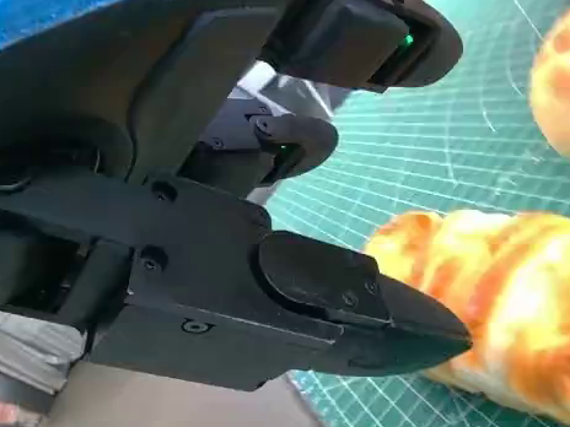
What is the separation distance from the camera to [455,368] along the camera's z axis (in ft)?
0.486

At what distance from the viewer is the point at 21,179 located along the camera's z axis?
0.059 metres

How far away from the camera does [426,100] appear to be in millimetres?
336

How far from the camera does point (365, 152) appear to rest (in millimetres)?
358

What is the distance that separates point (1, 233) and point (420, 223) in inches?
6.33

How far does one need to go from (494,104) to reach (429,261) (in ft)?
0.495

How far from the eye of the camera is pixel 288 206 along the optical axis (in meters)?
0.406

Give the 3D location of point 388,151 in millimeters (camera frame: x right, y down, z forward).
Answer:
(70, -42, 331)

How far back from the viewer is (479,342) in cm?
12.9

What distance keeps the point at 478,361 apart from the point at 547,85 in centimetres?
11.3

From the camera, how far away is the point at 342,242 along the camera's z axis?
0.306 metres

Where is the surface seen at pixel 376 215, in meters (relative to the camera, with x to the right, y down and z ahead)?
(0.055, 0.001, 0.295)

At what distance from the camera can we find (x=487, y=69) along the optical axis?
0.985ft

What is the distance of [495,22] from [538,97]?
169 mm

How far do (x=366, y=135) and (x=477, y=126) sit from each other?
0.113 meters

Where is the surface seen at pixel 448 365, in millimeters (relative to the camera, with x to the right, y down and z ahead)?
(50, 47, 151)

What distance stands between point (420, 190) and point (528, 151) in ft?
0.205

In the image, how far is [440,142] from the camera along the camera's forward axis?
29.0cm
